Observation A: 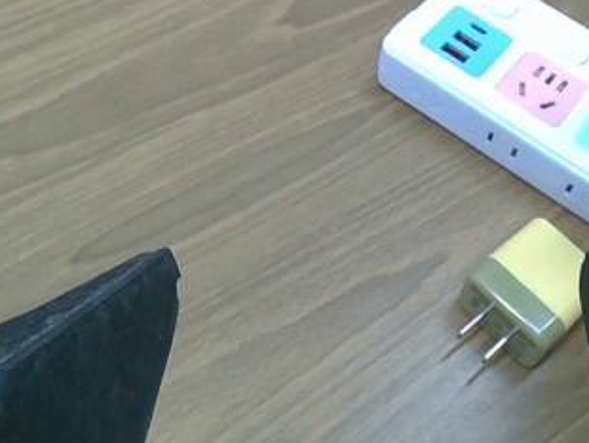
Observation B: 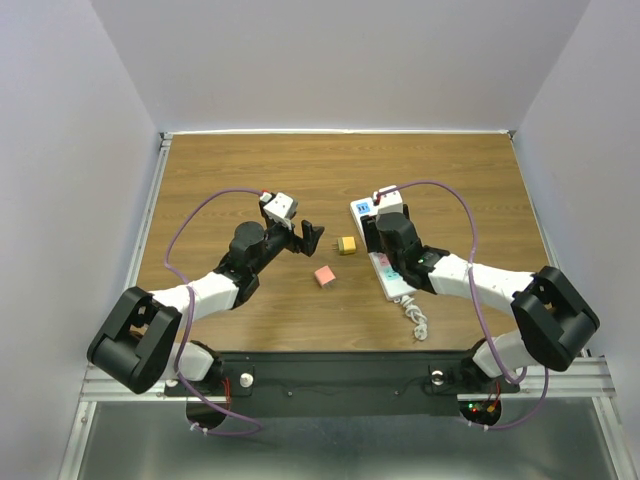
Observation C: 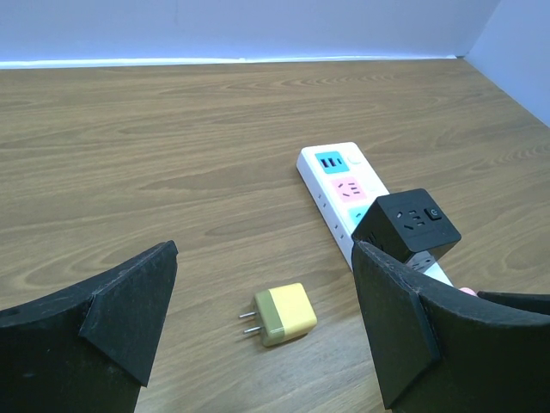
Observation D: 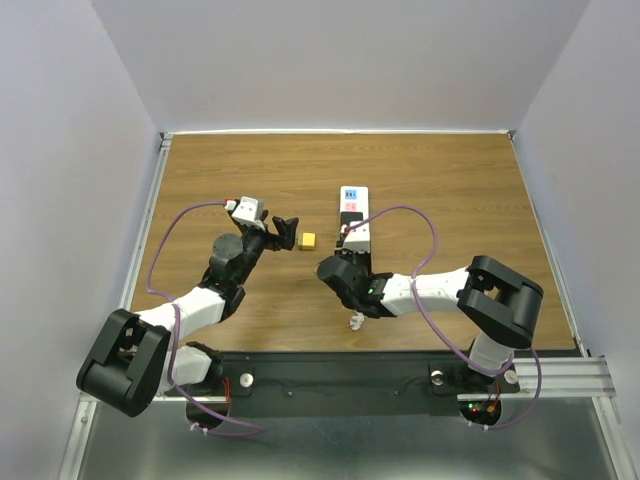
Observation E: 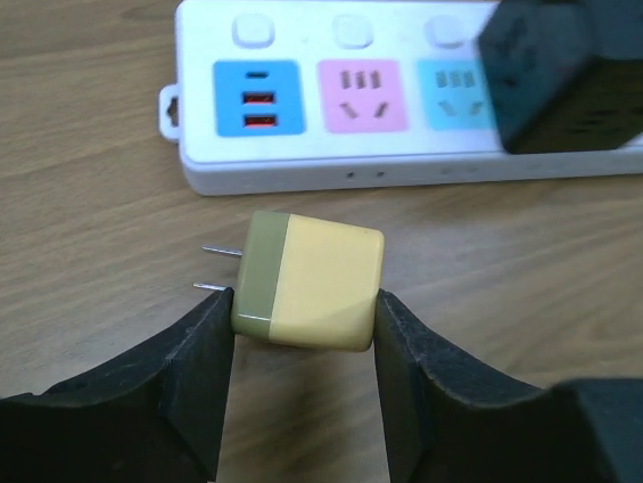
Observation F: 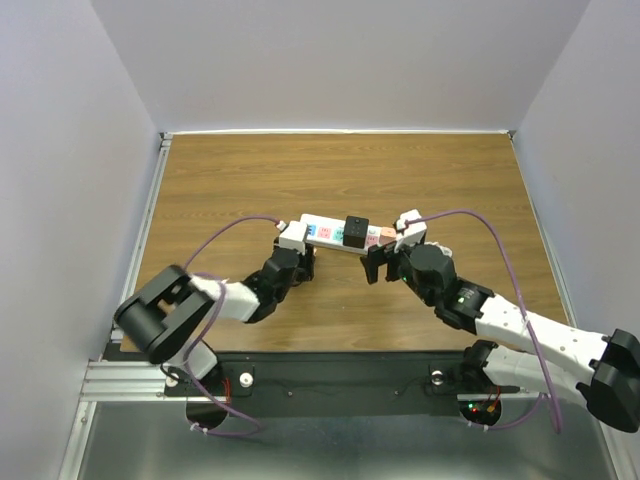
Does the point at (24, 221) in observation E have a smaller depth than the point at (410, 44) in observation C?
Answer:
yep
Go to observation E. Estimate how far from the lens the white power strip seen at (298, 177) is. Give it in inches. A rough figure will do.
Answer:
7
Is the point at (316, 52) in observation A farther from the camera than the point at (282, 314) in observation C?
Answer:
yep
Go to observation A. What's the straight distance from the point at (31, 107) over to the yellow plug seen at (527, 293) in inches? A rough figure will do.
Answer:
9
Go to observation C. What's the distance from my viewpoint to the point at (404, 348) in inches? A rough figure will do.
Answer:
4
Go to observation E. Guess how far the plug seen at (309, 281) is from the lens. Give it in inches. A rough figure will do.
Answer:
5
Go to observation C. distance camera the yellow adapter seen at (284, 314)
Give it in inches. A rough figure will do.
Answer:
11
